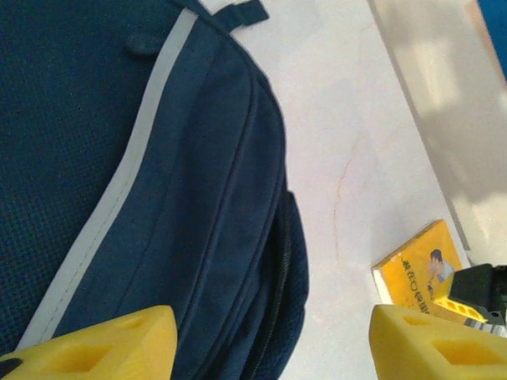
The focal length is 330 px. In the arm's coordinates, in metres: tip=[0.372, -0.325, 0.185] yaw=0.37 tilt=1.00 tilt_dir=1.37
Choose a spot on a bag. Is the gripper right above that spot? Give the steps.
Bag: pixel (168, 167)
Spot straight below the gripper: (116, 319)
Gap right in the picture ~ -0.002 m
Gap up in the picture ~ 0.081 m
Picture right, in the arm's axes = (cos(yaw), sin(yaw)) = (cos(0.37), sin(0.37)) = (0.932, 0.362)
Picture up, in the arm's axes = (-sin(yaw), cos(yaw)) = (-0.362, 0.932)
Move = gap right * picture right + gap up * picture up = -0.002 * (0.932, 0.362) + 0.081 * (-0.362, 0.932) = (-0.031, 0.075) m
Target = tip + move = (0.372, -0.325) + (-0.031, 0.075) = (0.341, -0.250) m
Distance to move = sqrt((-0.031)**2 + 0.075**2) = 0.081 m
Lined up (within 0.02 m)? 0.081 >= 0.02, so no
